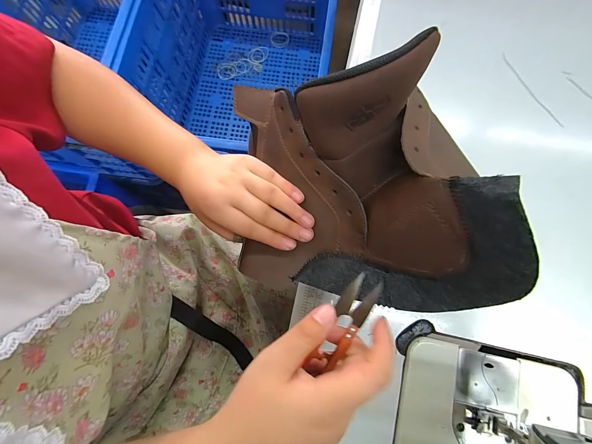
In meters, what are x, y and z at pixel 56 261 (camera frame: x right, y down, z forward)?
(-0.163, 0.027, 0.189)

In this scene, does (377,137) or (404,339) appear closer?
(377,137)

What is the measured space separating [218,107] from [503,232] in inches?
32.96

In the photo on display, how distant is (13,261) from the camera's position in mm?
167

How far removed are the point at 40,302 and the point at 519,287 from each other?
1.026 ft

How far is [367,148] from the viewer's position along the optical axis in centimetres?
23.4

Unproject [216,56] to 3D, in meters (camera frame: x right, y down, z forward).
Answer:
(-0.243, -0.512, 0.842)

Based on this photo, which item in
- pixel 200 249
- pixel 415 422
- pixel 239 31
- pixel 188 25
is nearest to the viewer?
pixel 415 422

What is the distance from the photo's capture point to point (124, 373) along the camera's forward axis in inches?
11.54

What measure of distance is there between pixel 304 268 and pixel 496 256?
0.152m

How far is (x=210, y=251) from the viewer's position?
0.463 meters

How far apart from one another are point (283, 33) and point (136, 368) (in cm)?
94.0

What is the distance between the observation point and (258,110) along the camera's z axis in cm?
28.2

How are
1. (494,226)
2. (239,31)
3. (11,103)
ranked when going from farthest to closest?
(239,31), (11,103), (494,226)

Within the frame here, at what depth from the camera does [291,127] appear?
252 millimetres

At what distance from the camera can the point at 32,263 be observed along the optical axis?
0.175 m

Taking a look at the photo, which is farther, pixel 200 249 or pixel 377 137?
pixel 200 249

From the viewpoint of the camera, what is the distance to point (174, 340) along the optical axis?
366mm

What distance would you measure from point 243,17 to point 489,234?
977 millimetres

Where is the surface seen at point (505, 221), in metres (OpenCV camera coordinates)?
(0.117, 0.000, 0.147)

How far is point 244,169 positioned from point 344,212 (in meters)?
0.103

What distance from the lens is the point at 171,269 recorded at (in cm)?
39.9

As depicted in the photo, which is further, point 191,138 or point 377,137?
point 191,138
